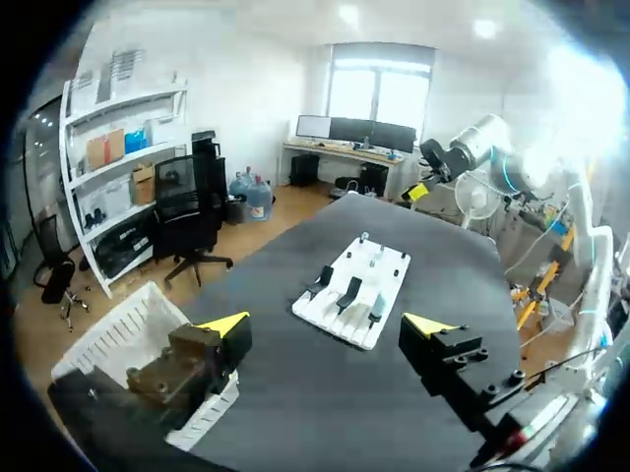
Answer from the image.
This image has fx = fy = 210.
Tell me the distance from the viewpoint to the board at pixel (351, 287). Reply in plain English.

I'd estimate 36.9 centimeters.

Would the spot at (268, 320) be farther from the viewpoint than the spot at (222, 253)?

No

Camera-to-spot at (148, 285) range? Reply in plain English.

Roughly 25.3 centimeters from the viewpoint.

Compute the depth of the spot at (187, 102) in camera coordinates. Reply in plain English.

112.6 centimeters or so.

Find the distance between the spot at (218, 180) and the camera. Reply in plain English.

Depth: 184.7 centimeters.

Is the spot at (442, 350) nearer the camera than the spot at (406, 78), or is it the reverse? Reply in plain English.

It looks like the spot at (442, 350) is nearer.

